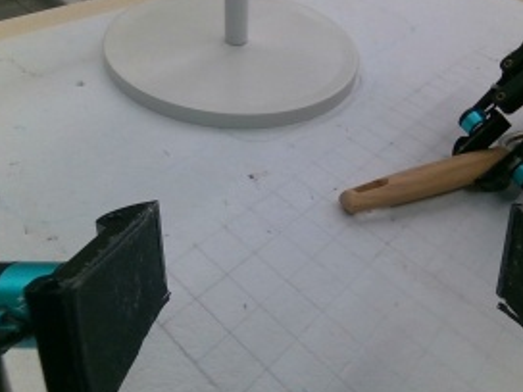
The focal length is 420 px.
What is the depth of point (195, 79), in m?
0.30
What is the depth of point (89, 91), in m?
0.30
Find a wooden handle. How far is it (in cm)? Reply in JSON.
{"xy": [447, 175], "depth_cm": 25.6}
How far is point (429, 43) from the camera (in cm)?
41.6
